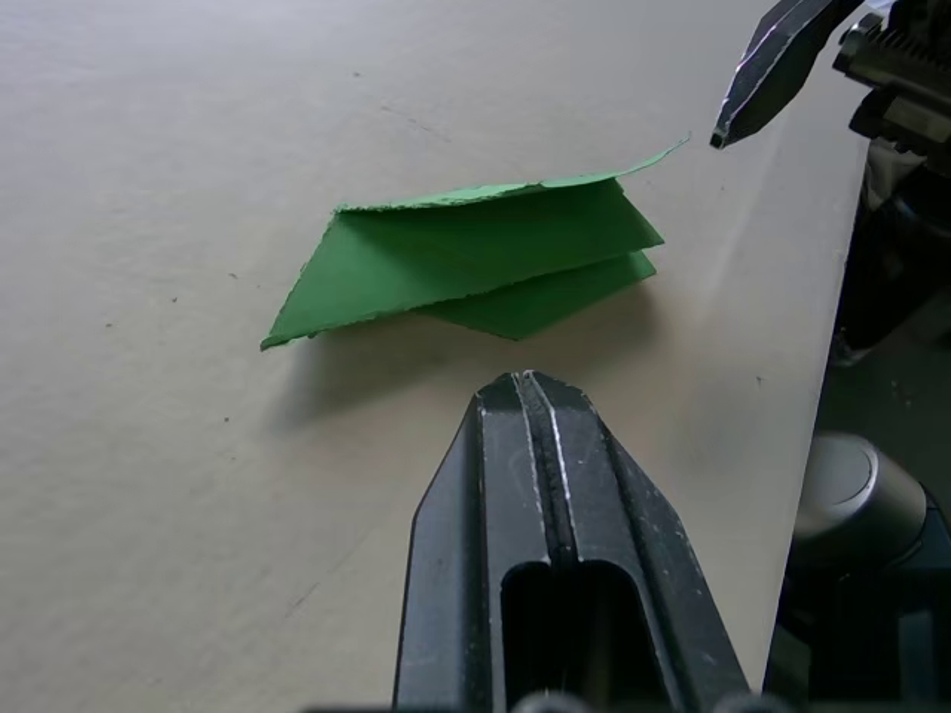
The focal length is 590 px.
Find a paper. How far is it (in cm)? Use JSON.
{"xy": [502, 260], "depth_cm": 17.9}
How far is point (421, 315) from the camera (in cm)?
17.5
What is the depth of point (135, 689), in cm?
10.4
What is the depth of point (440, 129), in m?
0.226
